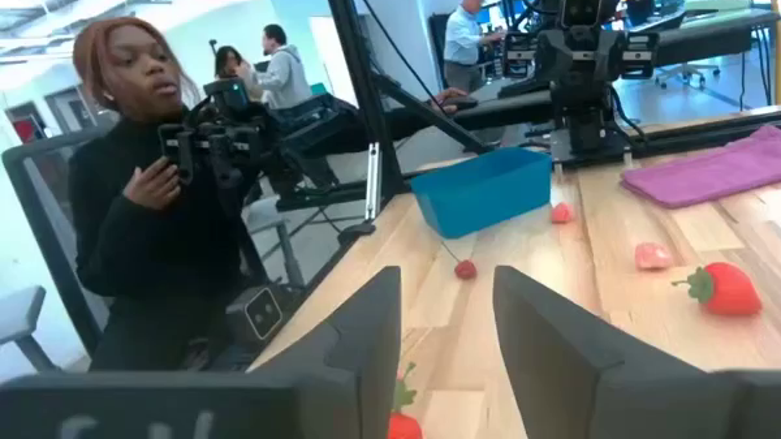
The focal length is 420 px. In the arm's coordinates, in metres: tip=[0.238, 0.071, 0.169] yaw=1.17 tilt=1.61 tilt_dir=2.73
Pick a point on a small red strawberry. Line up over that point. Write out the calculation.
Small red strawberry: at (721, 288)
Where the gripper would land: below the picture
Error right in the picture ≈ 0.189 m
Error up in the picture ≈ 0.183 m
Picture right, in the arm's axes = (cos(yaw), sin(yaw)) = (cos(1.17), sin(1.17)) = (0.390, 0.921)
Picture up, in the arm's axes = (-sin(yaw), cos(yaw)) = (-0.921, 0.390)
Move = error right · picture right + error up · picture up = 0.189 · (0.390, 0.921) + 0.183 · (-0.921, 0.390) = (-0.095, 0.245) m
Target = tip + move = (0.238, 0.071) + (-0.095, 0.245) = (0.143, 0.316) m
Length of the move = √((-0.095)² + 0.245²) = 0.263 m
Lined up to begin with (within 0.02 m)? 0.263 ≥ 0.02, so no
